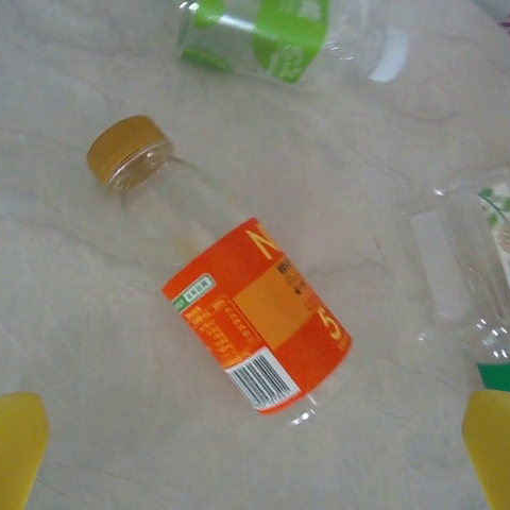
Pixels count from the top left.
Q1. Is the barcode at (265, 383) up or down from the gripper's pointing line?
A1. down

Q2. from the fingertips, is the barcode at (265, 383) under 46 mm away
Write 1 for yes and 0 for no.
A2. 0

